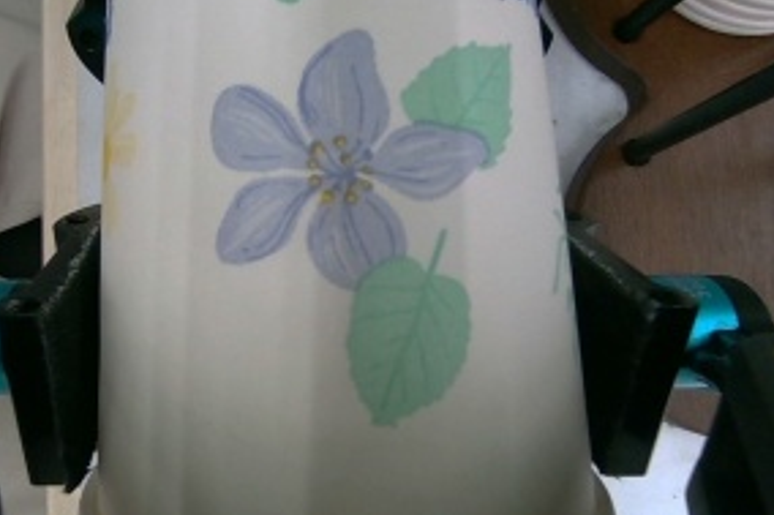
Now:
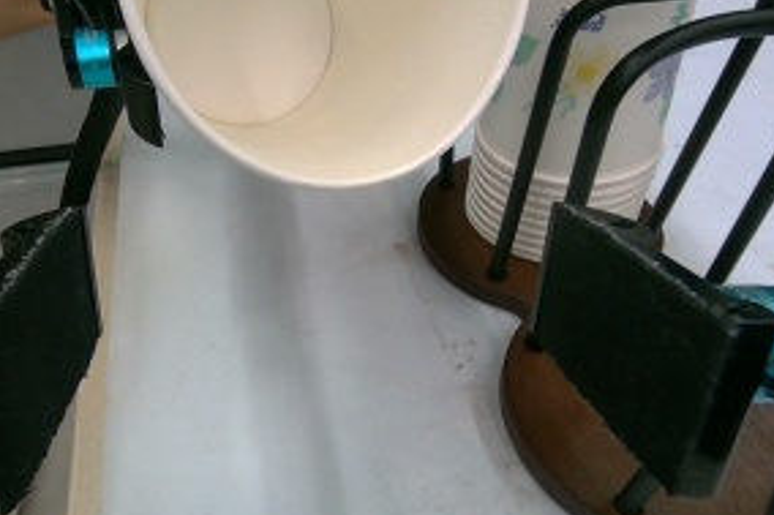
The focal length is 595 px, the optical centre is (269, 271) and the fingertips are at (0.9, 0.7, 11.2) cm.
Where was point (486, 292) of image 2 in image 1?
[602, 54]
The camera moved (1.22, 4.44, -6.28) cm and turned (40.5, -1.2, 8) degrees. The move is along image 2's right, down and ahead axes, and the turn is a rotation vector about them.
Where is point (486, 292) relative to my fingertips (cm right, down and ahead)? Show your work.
Same point in image 1: (602, 54)
Lens distortion: small
Without the rotation = (602, 54) rotated by (-40.5, 1.2, -8) degrees = (608, 445)
Shift in y = 445 − 292 = 153 px
Pixels from centre = 445 − 271 = 174 px
Depth = (focal length × move down − pixels from centre × move ahead) ÷ shift = (595 × 4.44 − 174 × (-6.28)) ÷ 153 = (2641.8 − (-1092.72)) ÷ 153 = 3734.52 ÷ 153 = 24.4 cm
Right of the camera = (x − centre x) × depth ÷ focal length = (486 − 269) × 24.4 ÷ 595 = 8.9 cm
Down from the camera = (y − centre y) × depth ÷ focal length = (292 − 271) × 24.4 ÷ 595 = 0.9 cm
From the fingertips = (right, down, depth) − fingertips = (8.9, 0.9, 24.4) − (0.9, 0.7, 11.2) = (8.0, 0.2, 13.2) cm
Is that point where the fingertips would close? no
